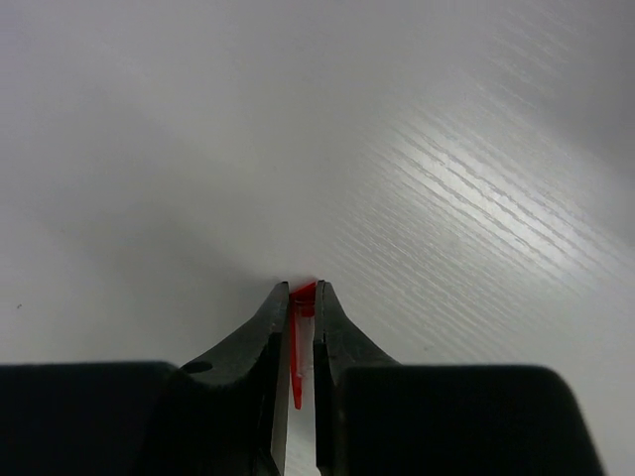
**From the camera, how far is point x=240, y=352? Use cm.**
The depth is 8.3 cm.

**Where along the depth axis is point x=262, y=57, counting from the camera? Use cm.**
Maybe 14.4 cm.

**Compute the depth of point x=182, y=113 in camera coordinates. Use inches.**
Close to 5.7 in.

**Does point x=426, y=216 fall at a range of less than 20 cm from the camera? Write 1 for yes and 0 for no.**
1

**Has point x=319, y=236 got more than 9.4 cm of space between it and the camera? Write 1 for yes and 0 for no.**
1

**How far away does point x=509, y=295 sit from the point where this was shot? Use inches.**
6.0 in from the camera.

